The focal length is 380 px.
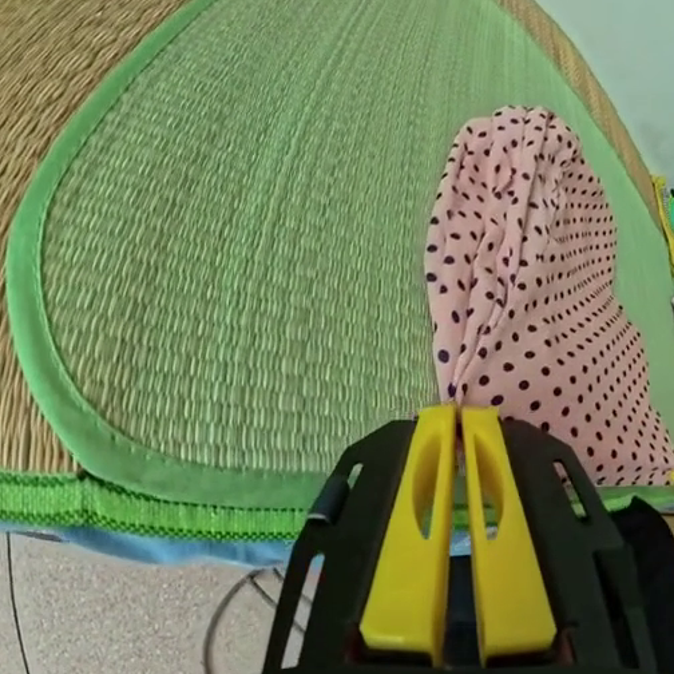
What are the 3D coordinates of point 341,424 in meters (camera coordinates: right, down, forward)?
(0.002, 0.047, 0.204)

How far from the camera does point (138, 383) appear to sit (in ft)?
0.53

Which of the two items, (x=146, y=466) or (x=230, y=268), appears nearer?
(x=146, y=466)

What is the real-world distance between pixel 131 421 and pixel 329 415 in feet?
0.33

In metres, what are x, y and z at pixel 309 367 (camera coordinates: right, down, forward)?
(-0.015, 0.016, 0.206)

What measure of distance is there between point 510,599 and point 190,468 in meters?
0.14

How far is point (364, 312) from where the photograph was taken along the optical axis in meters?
0.24

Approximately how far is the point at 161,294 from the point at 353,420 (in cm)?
12.0

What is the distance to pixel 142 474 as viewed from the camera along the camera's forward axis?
0.15 metres

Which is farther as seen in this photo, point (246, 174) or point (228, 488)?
point (246, 174)

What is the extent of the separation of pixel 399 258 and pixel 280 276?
9.1 cm

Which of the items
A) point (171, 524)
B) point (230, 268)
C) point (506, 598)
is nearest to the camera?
point (506, 598)

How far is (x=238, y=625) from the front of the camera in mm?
732

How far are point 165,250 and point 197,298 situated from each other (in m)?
0.03

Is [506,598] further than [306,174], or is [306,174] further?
[306,174]

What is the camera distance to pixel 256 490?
6.72 inches

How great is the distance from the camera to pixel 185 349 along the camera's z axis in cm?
17.8

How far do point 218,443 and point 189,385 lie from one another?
29mm

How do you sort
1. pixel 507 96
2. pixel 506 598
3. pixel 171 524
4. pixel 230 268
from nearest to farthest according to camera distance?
pixel 506 598 → pixel 171 524 → pixel 230 268 → pixel 507 96

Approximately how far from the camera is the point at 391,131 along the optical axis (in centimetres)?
29.5

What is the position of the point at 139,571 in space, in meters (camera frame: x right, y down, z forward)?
(-0.465, 0.454, 0.675)

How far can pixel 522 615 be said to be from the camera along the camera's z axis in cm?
4.9

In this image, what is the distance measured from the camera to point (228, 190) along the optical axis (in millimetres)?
213
